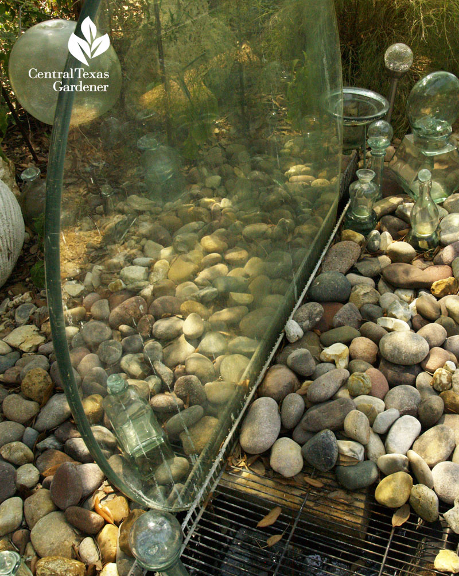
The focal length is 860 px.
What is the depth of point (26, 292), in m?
2.01
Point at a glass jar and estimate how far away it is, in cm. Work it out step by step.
Pixel: (424, 215)
Opposite edges: (423, 249), (425, 168)
Size in pixels = √((425 - 423)² + (249 - 168)²) = 81 px
Actual size ≈ 17.6 cm
Distance = focal length × actual size / size in pixels = 860 × 17.6 / 81 = 186.9 cm
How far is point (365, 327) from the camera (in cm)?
168.3
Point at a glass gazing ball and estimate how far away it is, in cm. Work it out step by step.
Pixel: (50, 64)
Opposite edges: (11, 50), (116, 100)
Size in pixels = √((116 - 11)² + (100 - 50)²) = 116 px
Actual size ≈ 24.1 cm
Distance = focal length × actual size / size in pixels = 860 × 24.1 / 116 = 178.7 cm
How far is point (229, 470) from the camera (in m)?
1.51
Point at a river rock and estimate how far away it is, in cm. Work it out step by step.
Pixel: (260, 426)
Opposite edges: (251, 453), (270, 397)
Size in pixels = √((270 - 251)² + (453 - 397)²) = 59 px
Actual size ≈ 10.5 cm
Distance = focal length × actual size / size in pixels = 860 × 10.5 / 59 = 153.1 cm
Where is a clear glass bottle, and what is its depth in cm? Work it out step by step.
Pixel: (136, 426)
Opposite edges: (109, 376), (171, 481)
Size in pixels = √((171 - 109)² + (481 - 376)²) = 122 px
Actual size ≈ 18.2 cm
Distance = focal length × actual size / size in pixels = 860 × 18.2 / 122 = 128.3 cm
